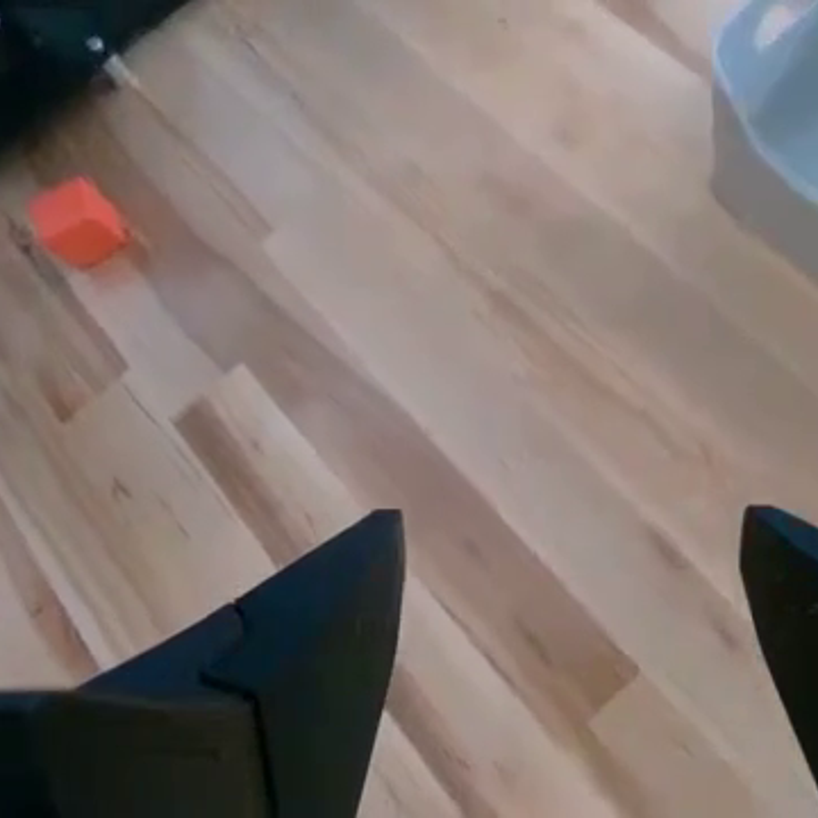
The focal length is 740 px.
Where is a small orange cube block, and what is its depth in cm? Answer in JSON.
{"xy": [80, 230], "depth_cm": 36.6}
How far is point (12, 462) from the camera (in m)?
0.359
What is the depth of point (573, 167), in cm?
36.5
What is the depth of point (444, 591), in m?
0.310
